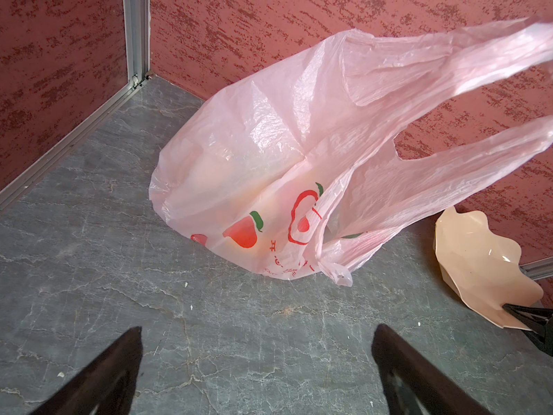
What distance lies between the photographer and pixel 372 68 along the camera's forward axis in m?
0.188

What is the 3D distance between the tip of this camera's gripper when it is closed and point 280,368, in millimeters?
265

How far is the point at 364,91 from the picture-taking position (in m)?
0.189

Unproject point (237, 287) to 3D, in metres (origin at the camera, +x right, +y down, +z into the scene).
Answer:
(-0.059, 0.111, 0.341)

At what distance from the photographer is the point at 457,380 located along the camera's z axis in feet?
1.410

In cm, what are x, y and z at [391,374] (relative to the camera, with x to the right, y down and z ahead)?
(4.0, 5.5, 8.7)

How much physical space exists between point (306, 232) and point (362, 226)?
0.071 metres

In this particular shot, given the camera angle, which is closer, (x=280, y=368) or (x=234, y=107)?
(x=234, y=107)

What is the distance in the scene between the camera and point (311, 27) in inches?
16.27

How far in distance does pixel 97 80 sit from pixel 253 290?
0.458m

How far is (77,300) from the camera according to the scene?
0.822ft

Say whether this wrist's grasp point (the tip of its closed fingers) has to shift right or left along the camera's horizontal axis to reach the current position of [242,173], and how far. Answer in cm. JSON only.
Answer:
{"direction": "left", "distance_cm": 3.0}

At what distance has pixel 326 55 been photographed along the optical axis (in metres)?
0.208

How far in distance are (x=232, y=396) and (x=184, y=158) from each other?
27.2 centimetres

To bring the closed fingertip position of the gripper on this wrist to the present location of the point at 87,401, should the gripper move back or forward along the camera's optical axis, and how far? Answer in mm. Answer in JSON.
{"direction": "back", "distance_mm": 32}

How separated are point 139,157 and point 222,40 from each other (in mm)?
270

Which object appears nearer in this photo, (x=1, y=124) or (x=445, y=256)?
(x=1, y=124)

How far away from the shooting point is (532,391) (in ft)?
1.624

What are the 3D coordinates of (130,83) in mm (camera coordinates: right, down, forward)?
(-328, -258, 495)

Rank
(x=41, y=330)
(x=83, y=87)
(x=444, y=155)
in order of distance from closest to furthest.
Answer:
(x=444, y=155) < (x=41, y=330) < (x=83, y=87)

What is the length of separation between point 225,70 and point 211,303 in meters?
0.433

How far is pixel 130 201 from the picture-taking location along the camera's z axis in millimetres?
333

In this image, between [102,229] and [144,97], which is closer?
[102,229]

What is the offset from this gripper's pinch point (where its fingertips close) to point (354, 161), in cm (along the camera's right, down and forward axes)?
(6.8, -8.4, 9.2)

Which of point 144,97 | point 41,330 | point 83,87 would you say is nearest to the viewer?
point 41,330

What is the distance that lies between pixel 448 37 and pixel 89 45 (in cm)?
48.9

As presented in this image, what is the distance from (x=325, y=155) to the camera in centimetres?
21.2
